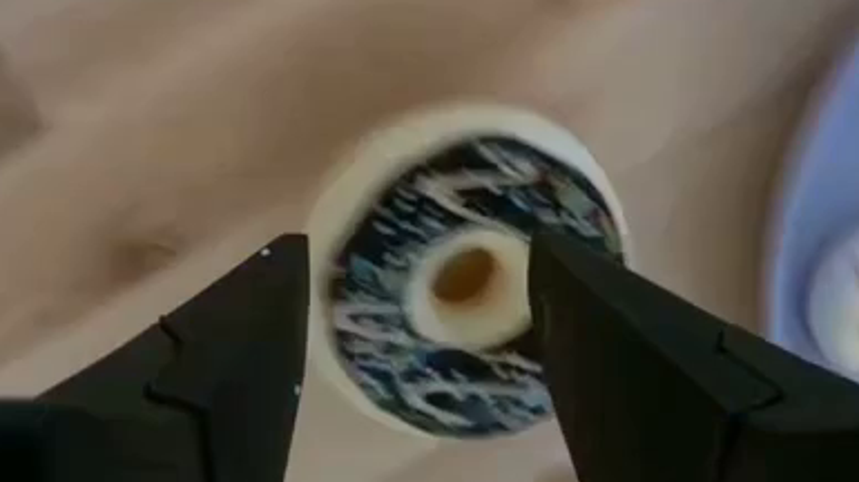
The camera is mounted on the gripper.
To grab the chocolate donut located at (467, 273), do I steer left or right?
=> Right.
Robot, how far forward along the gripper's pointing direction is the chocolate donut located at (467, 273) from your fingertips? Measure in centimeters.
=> 4.9 cm.
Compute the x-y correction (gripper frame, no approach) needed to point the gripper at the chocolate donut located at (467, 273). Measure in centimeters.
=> 1.4 cm right, then 2.9 cm down.
